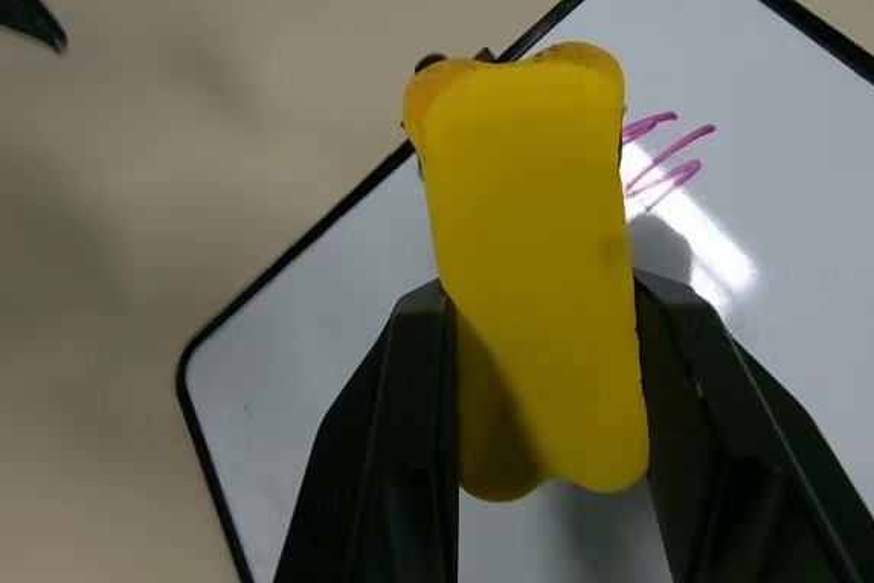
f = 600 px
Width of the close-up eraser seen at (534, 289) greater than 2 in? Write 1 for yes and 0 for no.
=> 0
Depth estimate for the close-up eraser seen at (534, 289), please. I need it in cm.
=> Approx. 8.4 cm
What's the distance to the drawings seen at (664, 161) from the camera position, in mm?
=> Approx. 144 mm
